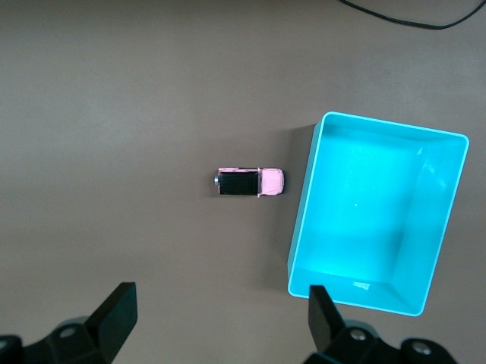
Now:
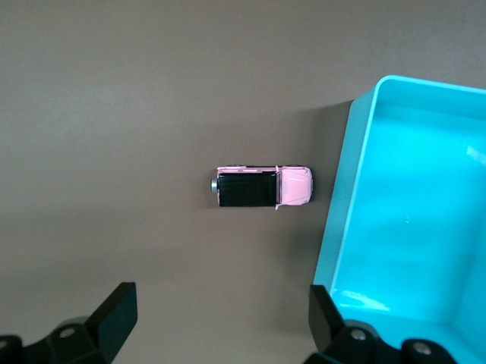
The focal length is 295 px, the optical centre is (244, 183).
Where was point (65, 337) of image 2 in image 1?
on the gripper
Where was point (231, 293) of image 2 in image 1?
[230, 259]
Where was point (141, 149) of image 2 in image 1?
[169, 156]
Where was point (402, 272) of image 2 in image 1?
[352, 245]
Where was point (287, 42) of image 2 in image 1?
[270, 84]
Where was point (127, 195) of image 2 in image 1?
[158, 187]
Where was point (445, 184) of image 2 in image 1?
[380, 182]
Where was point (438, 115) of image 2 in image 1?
[373, 135]
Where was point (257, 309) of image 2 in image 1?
[248, 271]
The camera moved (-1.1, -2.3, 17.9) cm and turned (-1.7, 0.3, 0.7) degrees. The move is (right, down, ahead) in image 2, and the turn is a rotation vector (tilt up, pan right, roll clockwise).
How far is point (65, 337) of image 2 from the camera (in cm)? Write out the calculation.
In image 1: it moves with the camera, so can't triangulate
Depth ~ 10.2 cm
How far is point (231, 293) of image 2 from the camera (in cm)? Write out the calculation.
In image 1: (230, 259)
Lens distortion: small
With the camera's turn undone = (230, 259) rotated by (1.7, -0.3, -0.7) degrees = (229, 250)
Parallax in y = 250 - 293 = -43 px
Pixels from centre = 250 - 183 = 67 px
Depth = (focal length * move down - pixels from centre * move ahead) / parallax = (295 * (-2.3) - 67 * 17.9) / (-43) = (-678.5 - 1199.3) / (-43) = -1877.8 / (-43) = 43.7 cm
